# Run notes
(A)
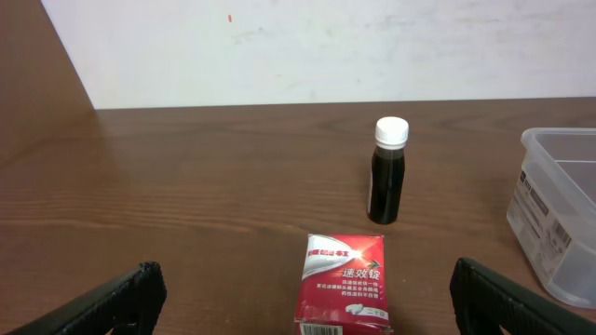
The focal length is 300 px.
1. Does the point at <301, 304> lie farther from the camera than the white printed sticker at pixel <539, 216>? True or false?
false
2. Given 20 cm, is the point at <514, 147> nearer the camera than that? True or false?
false
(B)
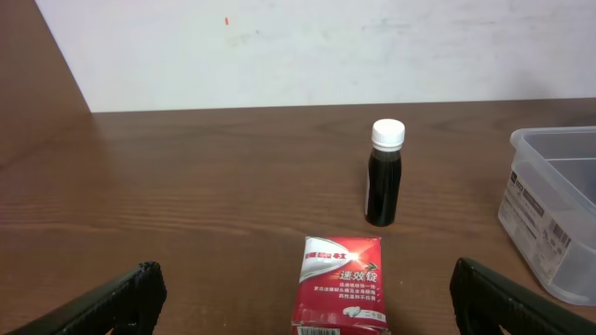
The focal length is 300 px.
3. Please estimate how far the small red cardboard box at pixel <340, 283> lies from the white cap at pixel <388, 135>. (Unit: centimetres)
13.7
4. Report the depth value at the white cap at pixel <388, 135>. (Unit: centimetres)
27.3
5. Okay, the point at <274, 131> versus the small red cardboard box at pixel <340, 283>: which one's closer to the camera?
small red cardboard box at pixel <340, 283>
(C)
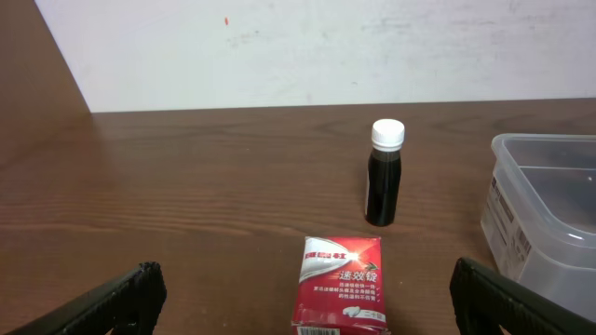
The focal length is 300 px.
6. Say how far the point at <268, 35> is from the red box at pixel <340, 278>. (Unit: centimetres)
45.1
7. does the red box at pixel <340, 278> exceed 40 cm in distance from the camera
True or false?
false
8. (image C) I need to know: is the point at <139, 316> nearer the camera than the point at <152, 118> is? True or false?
true
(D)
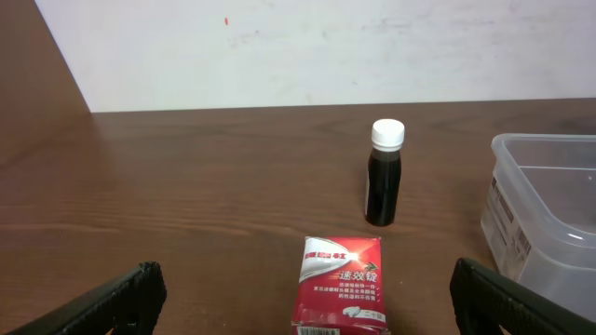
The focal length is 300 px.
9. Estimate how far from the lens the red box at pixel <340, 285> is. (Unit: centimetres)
23.3
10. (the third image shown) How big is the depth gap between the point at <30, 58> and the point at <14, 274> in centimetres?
21.8
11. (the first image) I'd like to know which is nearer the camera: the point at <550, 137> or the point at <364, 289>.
point at <364, 289>
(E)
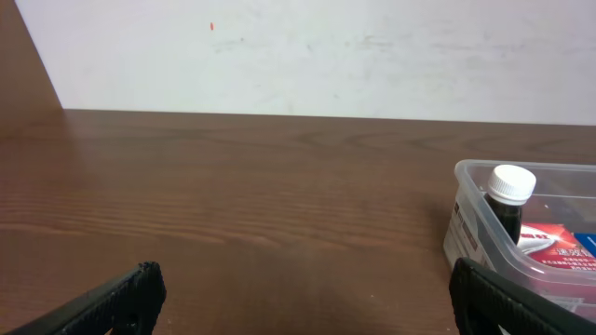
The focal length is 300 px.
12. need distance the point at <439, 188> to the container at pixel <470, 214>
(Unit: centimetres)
16.3
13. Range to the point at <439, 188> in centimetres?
41.4
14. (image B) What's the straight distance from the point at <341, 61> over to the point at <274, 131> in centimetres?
17.7
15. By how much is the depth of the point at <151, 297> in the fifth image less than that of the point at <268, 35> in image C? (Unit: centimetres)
44.0
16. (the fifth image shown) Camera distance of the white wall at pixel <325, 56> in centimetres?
54.8
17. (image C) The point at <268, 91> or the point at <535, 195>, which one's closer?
point at <535, 195>
